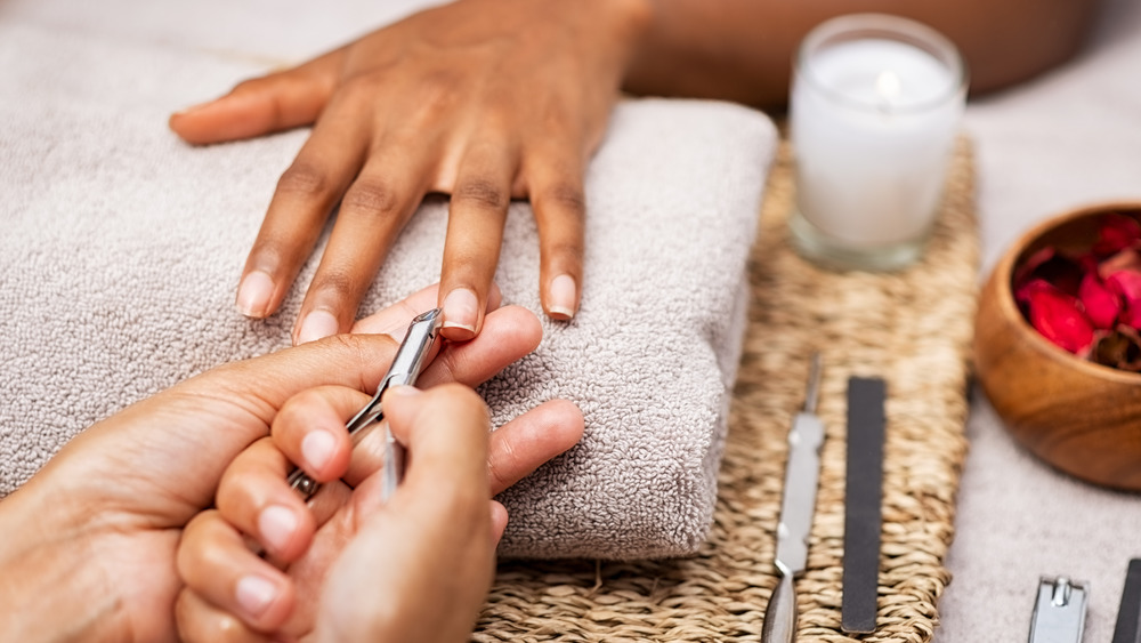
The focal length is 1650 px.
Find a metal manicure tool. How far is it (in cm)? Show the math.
Position in the image: (377, 414)
Edges: (308, 498), (438, 308)
Size in pixels = √((438 − 308)² + (498 − 308)²) = 230 px
Physical size ≈ 7.1 cm
Depth = focal length × physical size / size in pixels = 1650 × 7.1 / 230 = 50.9 cm
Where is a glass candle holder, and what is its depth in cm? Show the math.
Position in the image: (872, 137)
Edges: (856, 267), (888, 16)
Size in pixels = √((888 − 856)² + (267 − 16)²) = 253 px
Physical size ≈ 10.2 cm
Depth = focal length × physical size / size in pixels = 1650 × 10.2 / 253 = 66.5 cm
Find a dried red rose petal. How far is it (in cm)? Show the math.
Position in the image: (1057, 315)
Edges: (1025, 284), (1089, 347)
Size in pixels = √((1089 − 1025)² + (347 − 284)²) = 90 px
Physical size ≈ 3.2 cm
Depth = focal length × physical size / size in pixels = 1650 × 3.2 / 90 = 58.7 cm
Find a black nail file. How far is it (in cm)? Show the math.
Position in the image: (863, 503)
Edges: (858, 631), (867, 379)
Size in pixels = √((867 − 858)² + (631 − 379)²) = 252 px
Physical size ≈ 9.1 cm
Depth = focal length × physical size / size in pixels = 1650 × 9.1 / 252 = 59.6 cm
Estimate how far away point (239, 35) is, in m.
0.83
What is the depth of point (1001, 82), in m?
0.79
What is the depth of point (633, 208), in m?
0.60
